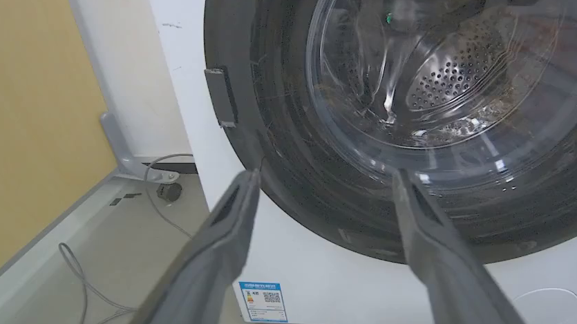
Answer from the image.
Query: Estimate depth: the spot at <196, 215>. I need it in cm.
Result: 96.8
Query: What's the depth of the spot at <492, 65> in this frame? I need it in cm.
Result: 35.9
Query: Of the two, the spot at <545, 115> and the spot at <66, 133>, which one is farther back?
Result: spot at <66, 133>
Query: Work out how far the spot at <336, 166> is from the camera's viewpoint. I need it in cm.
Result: 40.8
